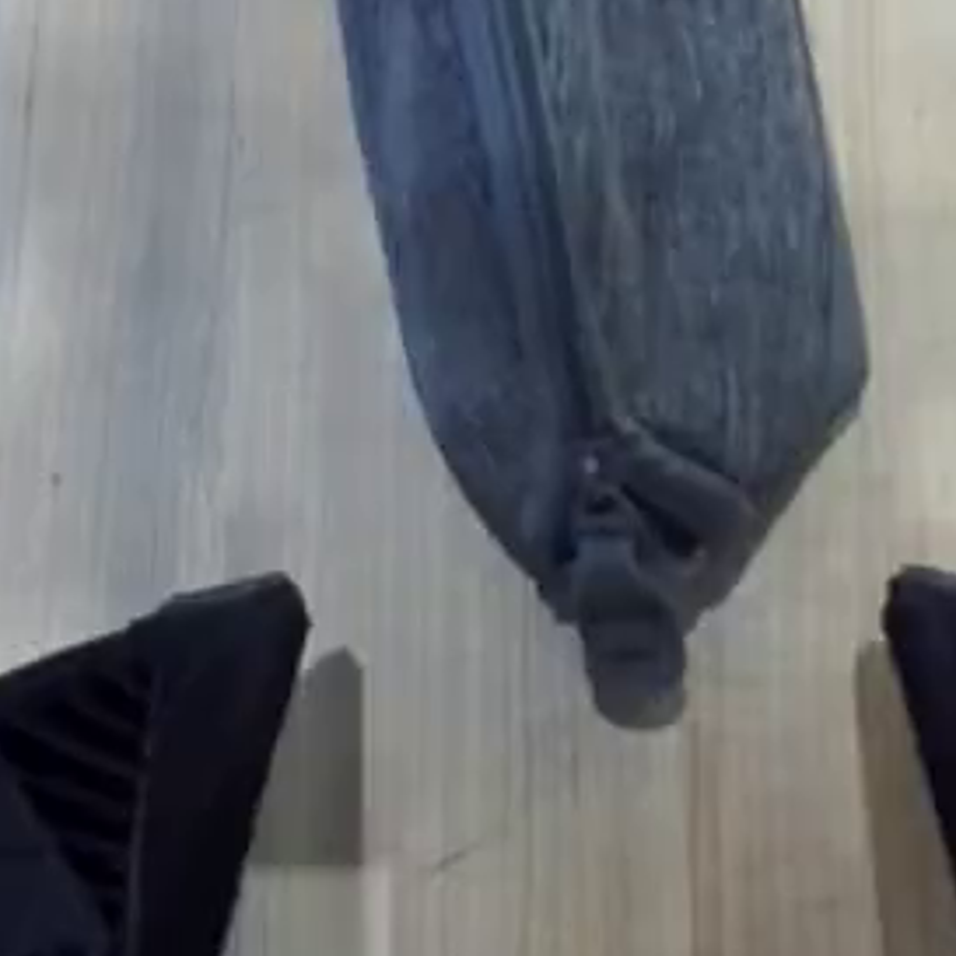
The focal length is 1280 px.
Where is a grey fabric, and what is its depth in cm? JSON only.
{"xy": [576, 47], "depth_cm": 19.2}
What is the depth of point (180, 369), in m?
0.260
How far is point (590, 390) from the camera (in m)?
0.190
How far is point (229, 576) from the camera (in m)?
0.250
